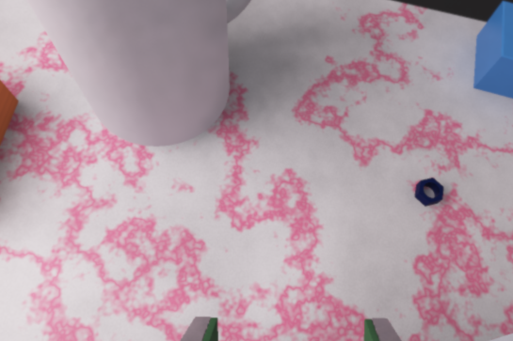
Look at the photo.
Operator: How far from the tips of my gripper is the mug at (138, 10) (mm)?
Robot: About 113 millimeters.
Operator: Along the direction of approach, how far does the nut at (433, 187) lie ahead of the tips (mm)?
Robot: About 102 millimeters.
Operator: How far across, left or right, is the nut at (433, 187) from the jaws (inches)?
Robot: For the nut at (433, 187): 3.0 inches to the right.
